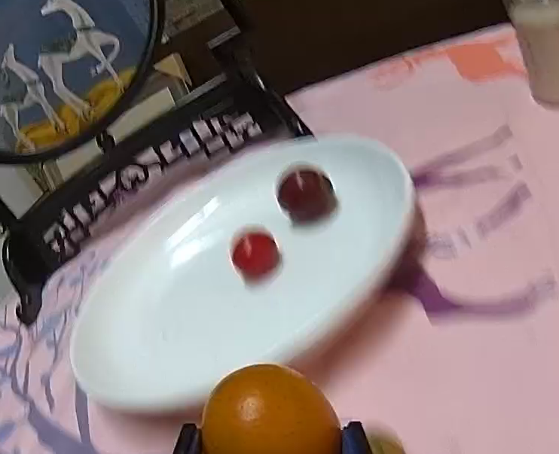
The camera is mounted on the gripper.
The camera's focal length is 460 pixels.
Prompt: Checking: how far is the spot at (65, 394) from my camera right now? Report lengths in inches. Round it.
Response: 13 in

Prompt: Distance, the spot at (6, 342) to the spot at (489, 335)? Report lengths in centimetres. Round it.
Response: 52 cm

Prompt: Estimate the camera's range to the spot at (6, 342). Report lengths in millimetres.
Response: 480 mm

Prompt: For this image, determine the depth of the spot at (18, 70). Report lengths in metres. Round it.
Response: 0.43 m

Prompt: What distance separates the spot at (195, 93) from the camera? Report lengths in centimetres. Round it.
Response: 50 cm

